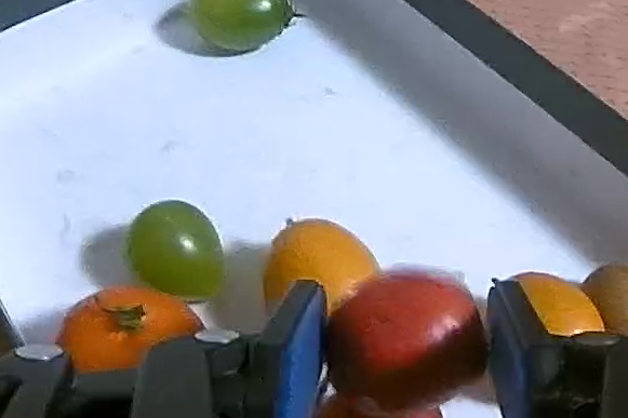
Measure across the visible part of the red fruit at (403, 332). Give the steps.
Actual size ≈ 2.5 cm
Endpoints: (394, 273), (416, 410)
Size in the image = sqrt((416 - 394)^2 + (410 - 273)^2) = 139 px
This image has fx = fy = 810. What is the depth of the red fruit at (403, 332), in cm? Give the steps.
Depth = focal length * actual size / size in the image = 810 * 2.5 / 139 = 14.6 cm
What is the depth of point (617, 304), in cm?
21.2
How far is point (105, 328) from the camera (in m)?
0.171
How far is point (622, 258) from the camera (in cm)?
24.5
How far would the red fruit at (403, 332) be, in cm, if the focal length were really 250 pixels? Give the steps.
Depth = focal length * actual size / size in the image = 250 * 2.5 / 139 = 4.5 cm
